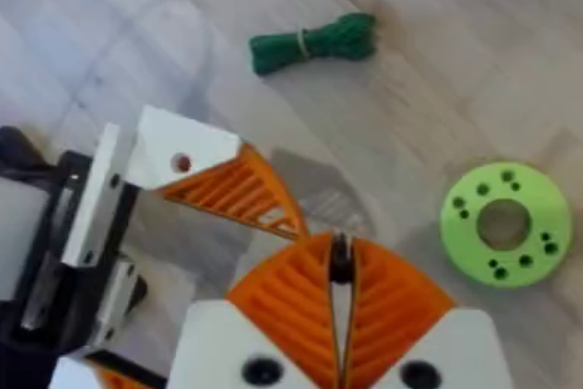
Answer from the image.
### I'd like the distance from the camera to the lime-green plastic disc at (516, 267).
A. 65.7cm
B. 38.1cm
B. 38.1cm

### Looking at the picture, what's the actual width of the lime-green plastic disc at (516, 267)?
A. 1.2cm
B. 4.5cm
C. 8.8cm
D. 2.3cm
C. 8.8cm

